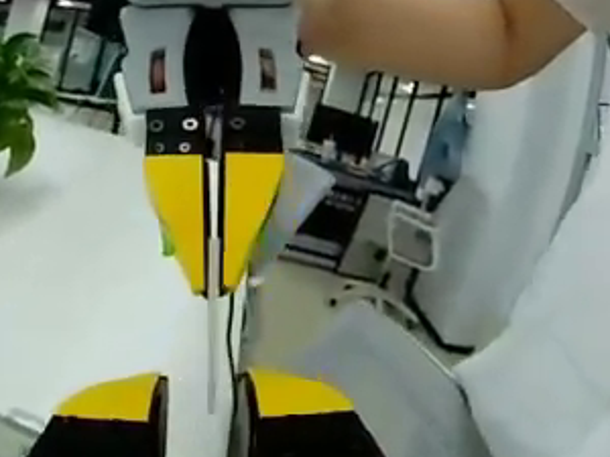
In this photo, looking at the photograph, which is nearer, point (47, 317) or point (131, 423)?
point (131, 423)

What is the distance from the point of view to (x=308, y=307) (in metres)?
2.472

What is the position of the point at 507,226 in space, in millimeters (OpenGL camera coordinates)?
(1087, -14, -2106)

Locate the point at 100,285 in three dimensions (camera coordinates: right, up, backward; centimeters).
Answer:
(-25.7, -7.8, -50.2)

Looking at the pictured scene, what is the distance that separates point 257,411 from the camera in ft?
0.297

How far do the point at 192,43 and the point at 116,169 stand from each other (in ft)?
3.503

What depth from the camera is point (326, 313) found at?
8.130ft

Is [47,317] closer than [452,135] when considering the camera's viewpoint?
Yes

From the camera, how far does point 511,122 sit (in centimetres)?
222.0

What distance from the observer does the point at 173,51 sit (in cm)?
15.9

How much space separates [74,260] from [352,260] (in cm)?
276.3

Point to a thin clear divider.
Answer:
(210,346)

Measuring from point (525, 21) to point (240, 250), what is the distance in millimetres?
339

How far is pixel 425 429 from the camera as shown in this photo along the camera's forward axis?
0.768 feet

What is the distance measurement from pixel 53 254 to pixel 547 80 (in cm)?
230.6

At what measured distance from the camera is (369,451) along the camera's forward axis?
77 millimetres

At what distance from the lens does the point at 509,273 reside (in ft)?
6.593

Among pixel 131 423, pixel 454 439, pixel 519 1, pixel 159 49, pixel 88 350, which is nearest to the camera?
pixel 131 423
